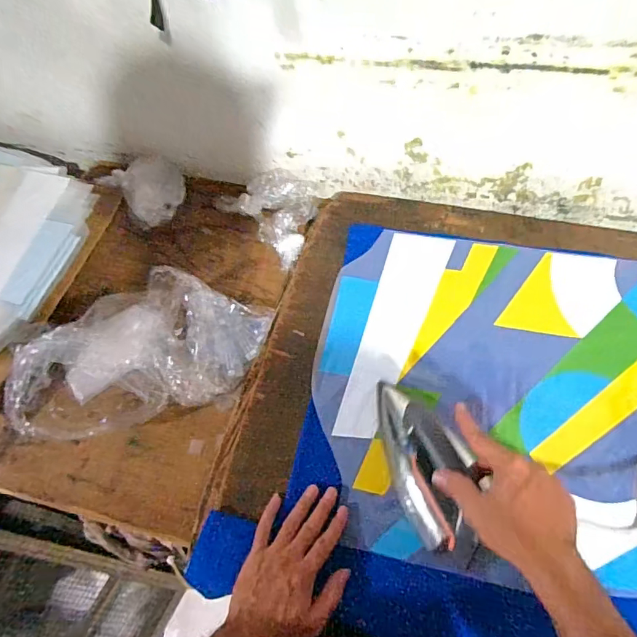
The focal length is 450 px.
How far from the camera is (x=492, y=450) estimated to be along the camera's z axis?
0.430 meters

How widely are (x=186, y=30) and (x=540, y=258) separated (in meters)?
0.604

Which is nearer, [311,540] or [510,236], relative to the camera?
[311,540]

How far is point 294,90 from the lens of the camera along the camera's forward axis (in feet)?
2.171

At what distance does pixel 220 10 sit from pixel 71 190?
1.364ft

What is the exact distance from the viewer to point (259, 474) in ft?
1.938

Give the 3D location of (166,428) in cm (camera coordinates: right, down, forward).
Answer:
(-21.9, 15.8, 65.4)

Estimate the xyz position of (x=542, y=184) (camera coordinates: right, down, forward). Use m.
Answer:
(0.342, -0.205, 0.695)

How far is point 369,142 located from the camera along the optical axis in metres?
0.712

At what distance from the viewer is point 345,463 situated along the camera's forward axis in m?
0.573

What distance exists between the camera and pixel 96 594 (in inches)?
47.78

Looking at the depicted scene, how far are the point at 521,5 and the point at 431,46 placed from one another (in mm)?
103

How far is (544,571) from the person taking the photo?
0.351m

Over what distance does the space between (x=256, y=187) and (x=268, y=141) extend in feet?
0.261

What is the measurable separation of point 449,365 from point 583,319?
0.648 ft

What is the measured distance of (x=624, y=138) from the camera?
59.5 centimetres

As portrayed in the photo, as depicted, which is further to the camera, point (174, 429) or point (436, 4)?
point (174, 429)

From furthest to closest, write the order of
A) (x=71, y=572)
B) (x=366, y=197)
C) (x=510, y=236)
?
(x=71, y=572)
(x=366, y=197)
(x=510, y=236)

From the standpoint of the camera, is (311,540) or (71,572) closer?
(311,540)

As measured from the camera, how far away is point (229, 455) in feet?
2.001

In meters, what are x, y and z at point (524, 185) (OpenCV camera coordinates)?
(0.321, -0.207, 0.709)

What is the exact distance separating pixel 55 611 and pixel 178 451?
2.784 feet

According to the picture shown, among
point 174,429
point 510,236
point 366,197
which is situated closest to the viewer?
point 174,429
